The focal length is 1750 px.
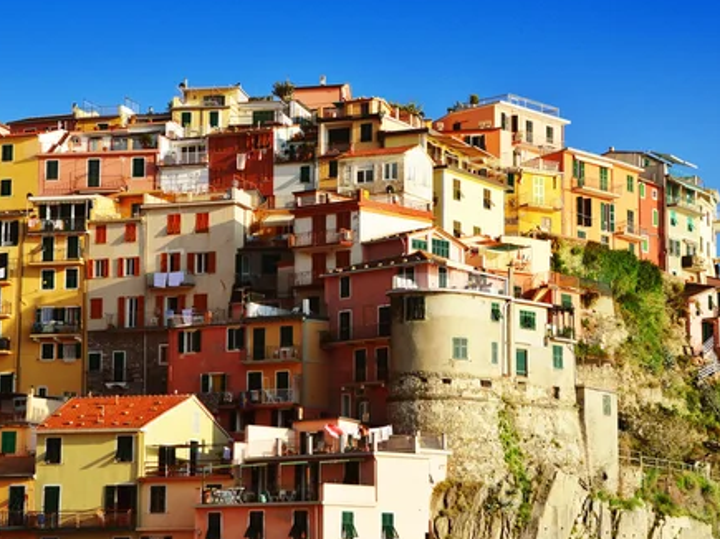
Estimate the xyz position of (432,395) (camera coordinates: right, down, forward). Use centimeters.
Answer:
(331, 577, 7960)

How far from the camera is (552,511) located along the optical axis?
257 ft

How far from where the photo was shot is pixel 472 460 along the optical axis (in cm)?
7908

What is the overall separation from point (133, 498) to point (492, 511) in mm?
16241

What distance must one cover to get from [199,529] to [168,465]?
475 cm

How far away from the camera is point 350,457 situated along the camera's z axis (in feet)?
245

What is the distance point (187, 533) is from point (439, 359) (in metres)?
13.8

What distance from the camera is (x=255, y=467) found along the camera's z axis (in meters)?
76.6

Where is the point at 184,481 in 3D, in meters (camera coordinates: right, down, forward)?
(-7.85, 9.52, 78.01)

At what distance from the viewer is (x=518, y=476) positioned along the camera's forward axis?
79.4 metres

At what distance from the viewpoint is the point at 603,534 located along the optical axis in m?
80.0

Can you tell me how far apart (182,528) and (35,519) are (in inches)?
283

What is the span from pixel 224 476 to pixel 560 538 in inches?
602

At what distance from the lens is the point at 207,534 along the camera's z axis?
75.4 meters

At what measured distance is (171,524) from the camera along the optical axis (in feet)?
256

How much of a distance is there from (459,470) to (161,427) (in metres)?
13.7

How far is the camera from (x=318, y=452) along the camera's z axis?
2985 inches

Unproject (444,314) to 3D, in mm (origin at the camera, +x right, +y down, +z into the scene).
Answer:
(3860, 2084, 79971)
